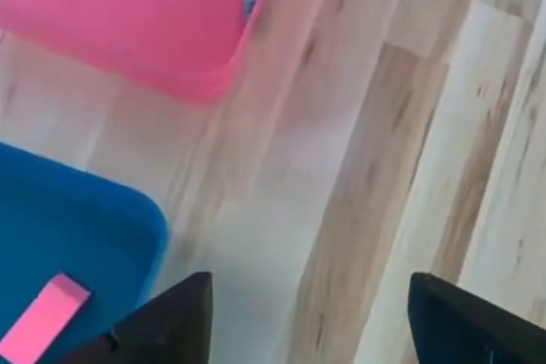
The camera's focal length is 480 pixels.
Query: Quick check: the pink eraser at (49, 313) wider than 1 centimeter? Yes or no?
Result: Yes.
